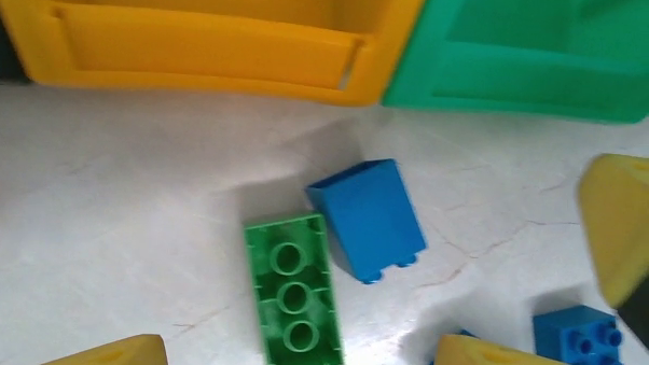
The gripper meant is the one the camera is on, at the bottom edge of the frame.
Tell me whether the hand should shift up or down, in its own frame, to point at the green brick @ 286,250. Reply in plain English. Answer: In the gripper's frame, the vertical direction toward the green brick @ 286,250 is down.
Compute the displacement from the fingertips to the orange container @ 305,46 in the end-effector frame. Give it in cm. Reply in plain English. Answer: 0.2cm to the right, 5.6cm up and 8.0cm forward, gripper frame.
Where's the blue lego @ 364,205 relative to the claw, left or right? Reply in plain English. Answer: Right, that's it.
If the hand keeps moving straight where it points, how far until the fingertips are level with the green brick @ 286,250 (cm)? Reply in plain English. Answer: Looks like 8.0cm.
